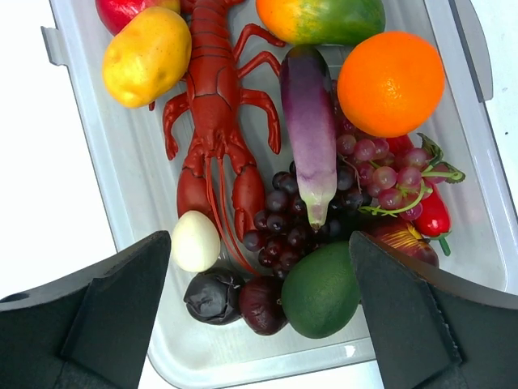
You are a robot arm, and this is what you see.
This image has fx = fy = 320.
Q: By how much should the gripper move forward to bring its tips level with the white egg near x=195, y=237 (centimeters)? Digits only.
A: 8.1
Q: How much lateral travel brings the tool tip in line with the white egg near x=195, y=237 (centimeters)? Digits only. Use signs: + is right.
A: -6.0
